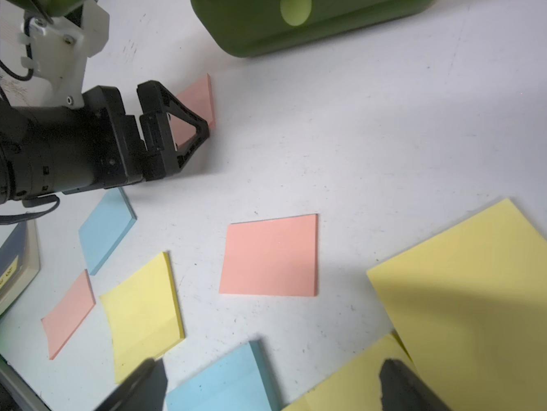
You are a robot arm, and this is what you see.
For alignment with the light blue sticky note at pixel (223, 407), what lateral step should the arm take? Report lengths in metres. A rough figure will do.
0.03 m left

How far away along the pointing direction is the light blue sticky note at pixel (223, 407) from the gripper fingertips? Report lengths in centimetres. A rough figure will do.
4 cm

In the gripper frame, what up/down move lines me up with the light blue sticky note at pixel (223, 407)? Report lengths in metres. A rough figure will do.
0.09 m down

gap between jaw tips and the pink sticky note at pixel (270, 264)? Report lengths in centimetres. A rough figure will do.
10 cm

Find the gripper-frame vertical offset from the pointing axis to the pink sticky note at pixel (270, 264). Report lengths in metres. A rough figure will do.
0.03 m down

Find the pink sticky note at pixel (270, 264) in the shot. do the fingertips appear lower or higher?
lower

